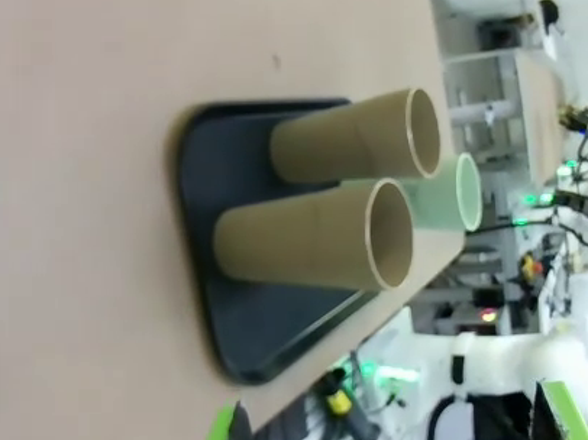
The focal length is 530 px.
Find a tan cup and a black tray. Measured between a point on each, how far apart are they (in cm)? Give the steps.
Tan cup: pixel (345, 236), depth ≈ 37.0 cm
Black tray: pixel (264, 326), depth ≈ 50.3 cm
Difference across the image ≈ 12.5 cm
Depth difference = 50.3 - 37.0 = 13.3 cm
Distance = √(difference across the image² + depth difference²) = √(12.5² + 13.3²) = 18.3 cm
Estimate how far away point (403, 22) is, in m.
0.884
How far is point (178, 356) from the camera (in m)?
0.404
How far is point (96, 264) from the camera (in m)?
0.344
